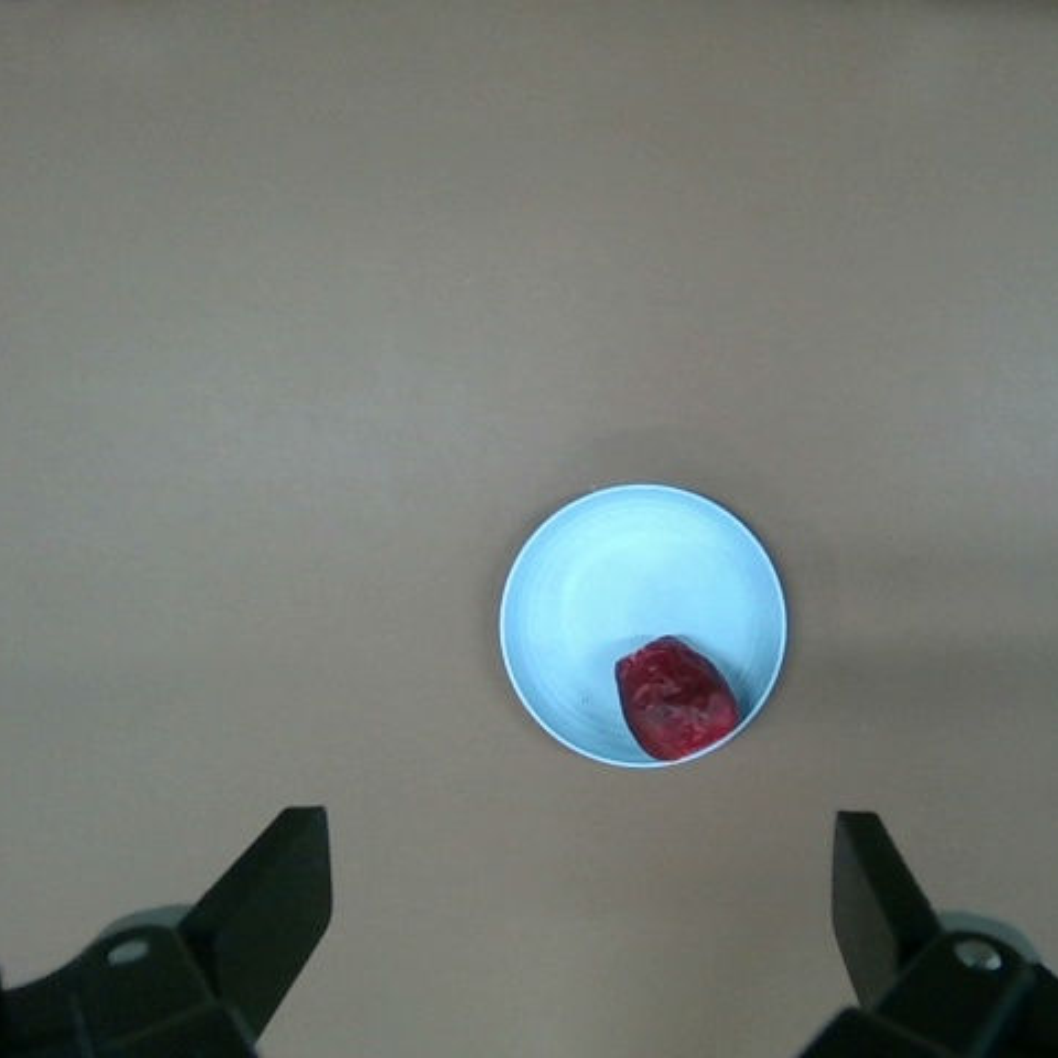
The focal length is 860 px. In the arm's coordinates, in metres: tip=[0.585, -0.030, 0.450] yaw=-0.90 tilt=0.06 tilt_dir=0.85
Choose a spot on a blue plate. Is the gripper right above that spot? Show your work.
Blue plate: pixel (635, 563)
Where the gripper would land: (629, 609)
Offset right in the image ~ 0.005 m
Offset up in the image ~ 0.032 m
Image right, in the arm's axes = (cos(yaw), sin(yaw)) = (cos(-0.90), sin(-0.90)) = (0.622, -0.783)
Image up, in the arm's axes = (-sin(yaw), cos(yaw)) = (0.783, 0.622)
Move = offset right * image right + offset up * image up = 0.005 * (0.622, -0.783) + 0.032 * (0.783, 0.622) = (0.028, 0.016) m
New position = tip + move = (0.585, -0.030) + (0.028, 0.016) = (0.613, -0.014) m
Distance to move = sqrt(0.028**2 + 0.016**2) = 0.032 m
Lined up (within 0.02 m)? 0.032 >= 0.02, so no
